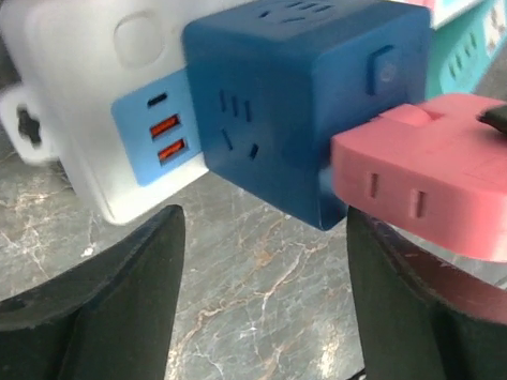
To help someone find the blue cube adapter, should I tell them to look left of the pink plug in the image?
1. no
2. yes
2
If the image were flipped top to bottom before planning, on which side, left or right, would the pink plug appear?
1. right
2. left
1
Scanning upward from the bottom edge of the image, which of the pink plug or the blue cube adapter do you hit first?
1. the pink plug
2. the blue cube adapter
1
